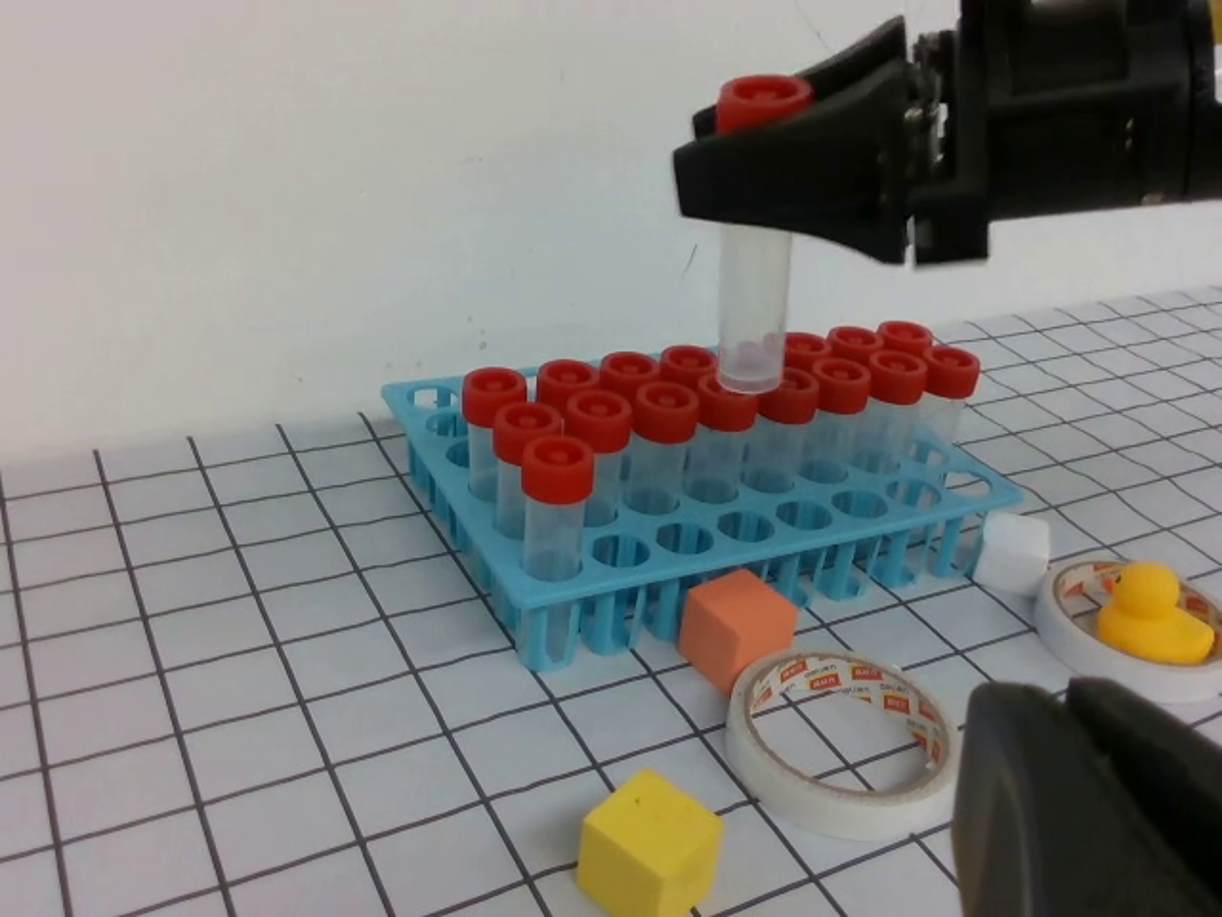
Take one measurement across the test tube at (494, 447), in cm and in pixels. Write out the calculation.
Real span ≈ 5.9 cm
Edges: (494, 367), (494, 499)
Span in the image = 499 − 367 = 132 px
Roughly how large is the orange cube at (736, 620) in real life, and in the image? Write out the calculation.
Real span ≈ 4.8 cm
Edges: (693, 664), (770, 587)
Span in the image = √((770 − 693)² + (664 − 587)²) = 109 px
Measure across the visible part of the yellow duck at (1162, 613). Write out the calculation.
Real span ≈ 4.0 cm
Edges: (1143, 658), (1177, 579)
Span in the image = √((1177 − 1143)² + (658 − 579)²) = 86 px
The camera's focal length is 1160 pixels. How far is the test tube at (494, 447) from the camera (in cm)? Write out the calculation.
Depth = focal length × real span / span in the image = 1160 × 5.9 / 132 = 51.8 cm
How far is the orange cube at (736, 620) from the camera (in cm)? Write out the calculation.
Depth = focal length × real span / span in the image = 1160 × 4.8 / 109 = 51.1 cm
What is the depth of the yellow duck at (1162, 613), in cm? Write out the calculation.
Depth = focal length × real span / span in the image = 1160 × 4.0 / 86 = 54.0 cm
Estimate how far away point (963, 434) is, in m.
0.743
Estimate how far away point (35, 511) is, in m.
0.574
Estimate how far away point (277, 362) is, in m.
0.655
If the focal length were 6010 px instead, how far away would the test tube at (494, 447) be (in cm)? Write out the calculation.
Depth = focal length × real span / span in the image = 6010 × 5.9 / 132 = 268.6 cm
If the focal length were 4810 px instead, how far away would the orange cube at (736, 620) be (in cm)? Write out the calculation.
Depth = focal length × real span / span in the image = 4810 × 4.8 / 109 = 211.8 cm
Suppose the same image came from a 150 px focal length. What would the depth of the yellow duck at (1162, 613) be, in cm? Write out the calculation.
Depth = focal length × real span / span in the image = 150 × 4.0 / 86 = 7.0 cm
